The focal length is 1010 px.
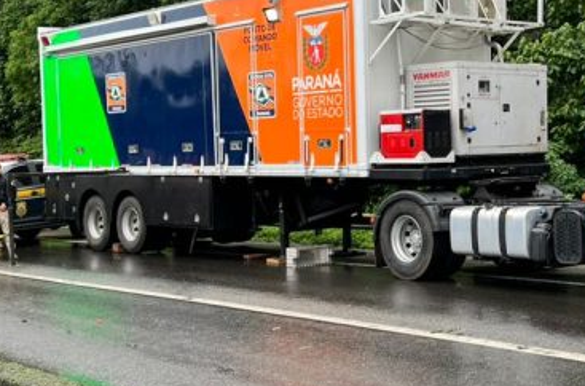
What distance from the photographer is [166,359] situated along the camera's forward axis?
8255 mm

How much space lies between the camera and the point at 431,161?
1158 cm

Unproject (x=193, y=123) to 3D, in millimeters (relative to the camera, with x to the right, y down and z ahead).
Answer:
(-1442, -1023, 14922)

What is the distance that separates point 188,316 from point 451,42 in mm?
5002

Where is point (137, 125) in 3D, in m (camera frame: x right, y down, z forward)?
(-2.43, -1.08, 16.14)

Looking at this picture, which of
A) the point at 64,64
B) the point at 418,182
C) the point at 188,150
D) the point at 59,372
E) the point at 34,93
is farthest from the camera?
the point at 34,93

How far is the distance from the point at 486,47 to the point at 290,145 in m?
2.90

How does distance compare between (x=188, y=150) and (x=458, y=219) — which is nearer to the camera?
(x=458, y=219)

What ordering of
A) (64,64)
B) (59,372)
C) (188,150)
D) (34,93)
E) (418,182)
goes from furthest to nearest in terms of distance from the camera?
1. (34,93)
2. (64,64)
3. (188,150)
4. (418,182)
5. (59,372)

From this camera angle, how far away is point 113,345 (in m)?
9.00

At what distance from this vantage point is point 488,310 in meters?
9.57

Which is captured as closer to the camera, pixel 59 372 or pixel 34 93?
pixel 59 372

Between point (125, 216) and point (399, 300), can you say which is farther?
point (125, 216)

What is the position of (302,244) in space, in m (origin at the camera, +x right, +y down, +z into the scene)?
(0.16, 0.80, 15.80)

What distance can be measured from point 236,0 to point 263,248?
4594 millimetres

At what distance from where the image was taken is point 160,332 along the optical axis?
946 cm

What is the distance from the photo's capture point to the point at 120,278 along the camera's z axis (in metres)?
13.6

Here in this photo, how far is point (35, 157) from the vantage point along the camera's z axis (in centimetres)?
2742

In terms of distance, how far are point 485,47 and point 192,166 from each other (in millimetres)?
4691

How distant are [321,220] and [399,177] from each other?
7.48 ft

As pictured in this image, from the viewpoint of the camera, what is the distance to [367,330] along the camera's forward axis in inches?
348

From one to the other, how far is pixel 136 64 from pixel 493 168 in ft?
21.4

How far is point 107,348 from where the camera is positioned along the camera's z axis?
8877mm
